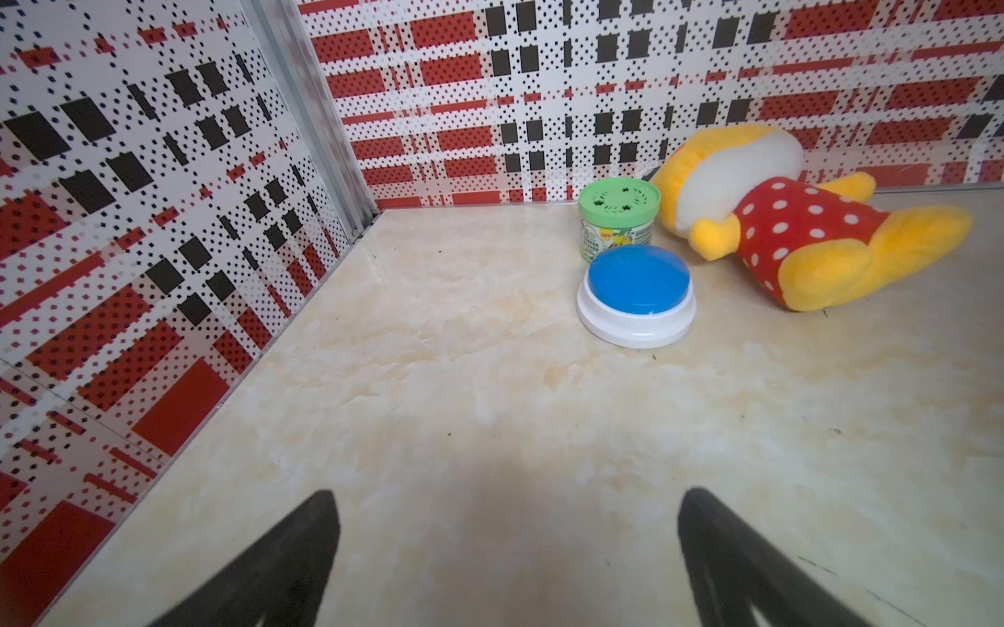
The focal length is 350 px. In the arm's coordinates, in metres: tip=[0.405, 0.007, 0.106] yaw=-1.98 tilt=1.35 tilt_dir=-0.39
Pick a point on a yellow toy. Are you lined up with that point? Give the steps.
Yellow toy: at (821, 249)
Going straight down, the gripper lands at: (536, 612)
Offset right in the picture ≈ 0.192 m
Offset up in the picture ≈ 0.148 m
Picture right, in the arm's axes = (cos(yaw), sin(yaw)) = (cos(-1.98), sin(-1.98)) = (-0.398, -0.917)
Picture up, in the arm's axes = (-sin(yaw), cos(yaw)) = (0.917, -0.398)
Move = offset right × picture right + offset up × picture up = 0.192 × (-0.398, -0.917) + 0.148 × (0.917, -0.398) = (0.059, -0.235) m
New position = tip + move = (0.405, 0.007) + (0.059, -0.235) = (0.464, -0.228) m
Distance to move = √(0.059² + (-0.235)²) = 0.242 m
Lined up (within 0.02 m)? 0.242 ≥ 0.02, so no
